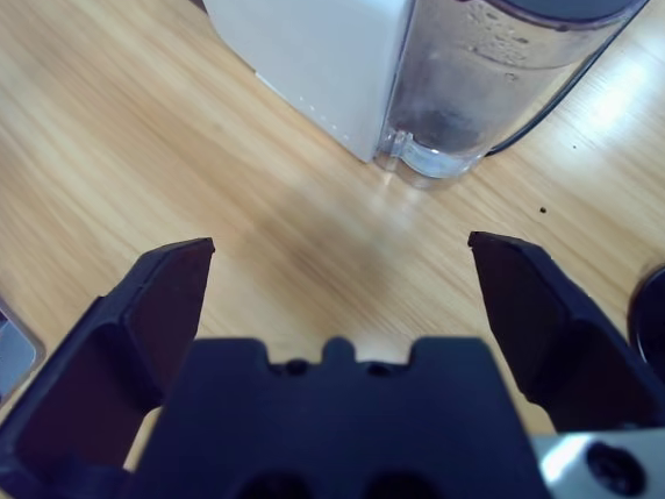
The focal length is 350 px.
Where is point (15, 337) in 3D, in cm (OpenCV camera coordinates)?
(-23.0, 6.4, 24.8)

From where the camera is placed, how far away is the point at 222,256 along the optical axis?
269 millimetres

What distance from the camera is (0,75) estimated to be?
0.299 meters

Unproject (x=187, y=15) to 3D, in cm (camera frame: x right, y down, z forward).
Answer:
(-12.8, -20.7, 31.0)

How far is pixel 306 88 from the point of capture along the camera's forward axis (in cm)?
25.1

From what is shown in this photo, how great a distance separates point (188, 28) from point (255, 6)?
0.420 feet

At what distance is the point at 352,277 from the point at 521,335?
7.06 inches

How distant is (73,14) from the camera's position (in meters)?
0.311

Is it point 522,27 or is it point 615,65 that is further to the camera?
point 615,65

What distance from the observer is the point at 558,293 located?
0.259 ft

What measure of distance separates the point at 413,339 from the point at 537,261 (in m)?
0.180

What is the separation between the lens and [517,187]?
0.280 m

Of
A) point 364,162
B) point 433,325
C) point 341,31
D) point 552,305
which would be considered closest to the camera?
point 552,305

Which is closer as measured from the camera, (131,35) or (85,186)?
(85,186)

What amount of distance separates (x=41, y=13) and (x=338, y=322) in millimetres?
387

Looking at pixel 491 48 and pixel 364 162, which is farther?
pixel 364 162

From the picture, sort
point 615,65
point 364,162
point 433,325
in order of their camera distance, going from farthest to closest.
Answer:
point 615,65 > point 364,162 > point 433,325

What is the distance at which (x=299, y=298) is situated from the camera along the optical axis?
0.863ft

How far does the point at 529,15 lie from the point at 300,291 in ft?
0.676

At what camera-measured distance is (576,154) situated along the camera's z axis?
0.286 m

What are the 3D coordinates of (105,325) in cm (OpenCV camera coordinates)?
(-4.7, 1.6, 7.1)

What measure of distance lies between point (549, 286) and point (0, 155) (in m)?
0.395

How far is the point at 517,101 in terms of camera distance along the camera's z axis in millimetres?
163
